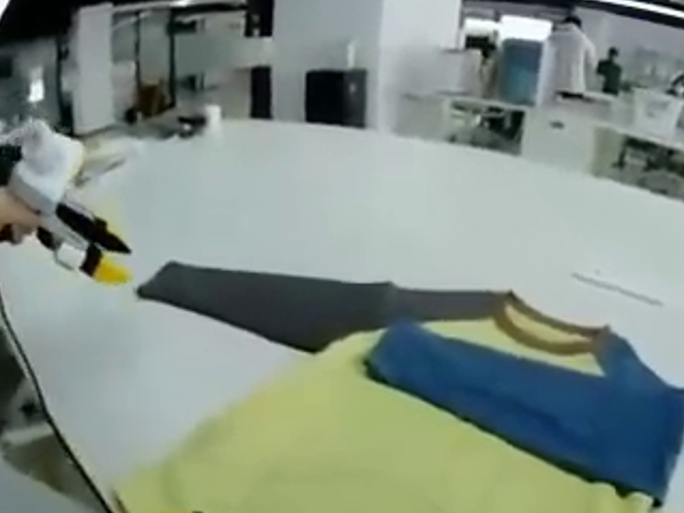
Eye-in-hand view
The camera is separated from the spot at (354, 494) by 28.8 cm.
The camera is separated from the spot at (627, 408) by 32.5 cm.
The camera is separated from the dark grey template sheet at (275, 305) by 52.3 cm.
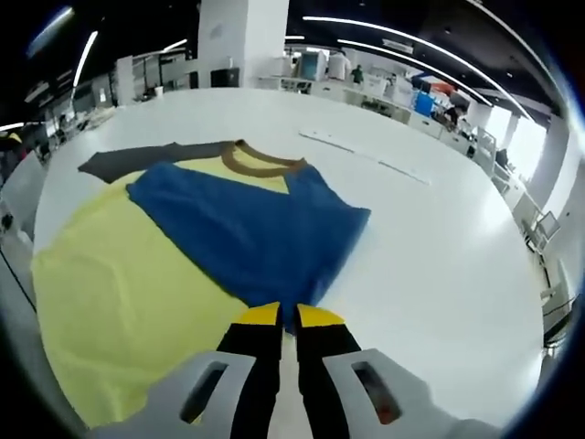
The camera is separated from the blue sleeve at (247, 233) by 17.8 cm.
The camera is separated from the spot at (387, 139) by 45.4 cm.
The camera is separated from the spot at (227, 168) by 26.0 cm.
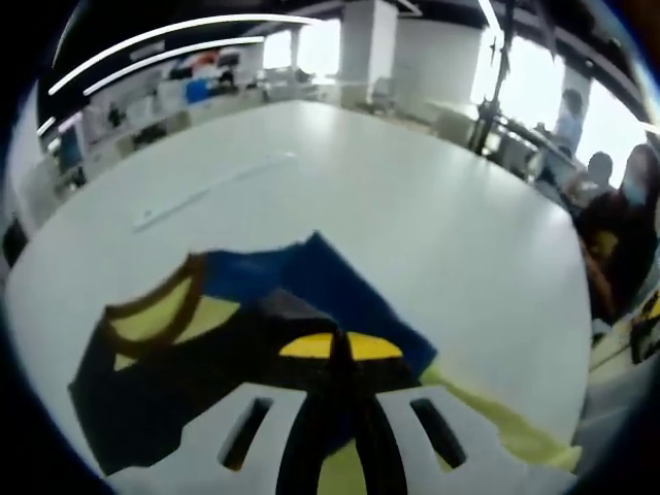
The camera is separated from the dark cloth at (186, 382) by 10.8 cm.
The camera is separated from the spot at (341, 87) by 243.5 cm.
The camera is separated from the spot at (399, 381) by 6.4 cm.
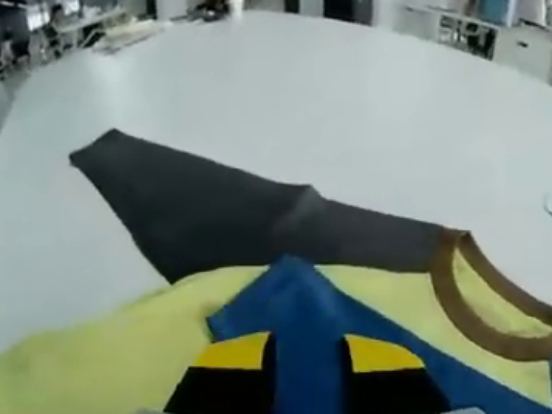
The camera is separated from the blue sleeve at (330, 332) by 19.2 cm.
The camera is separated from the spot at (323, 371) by 17.3 cm.
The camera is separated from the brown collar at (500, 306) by 18.7 cm.
